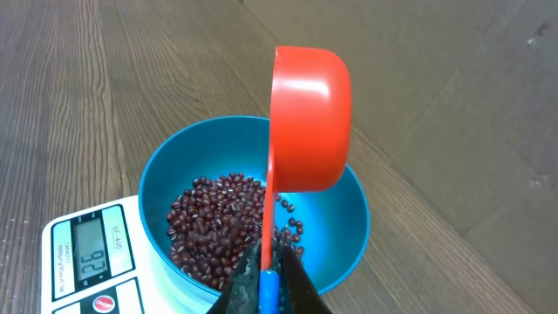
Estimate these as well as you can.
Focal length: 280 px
### Depth check: which is nearer the camera, the scoop or the white scale?
scoop

### The display width (millimeters)?
21

### How far is the display seen at (91, 254) located from the white scale seen at (107, 274) (millimeters)?
25

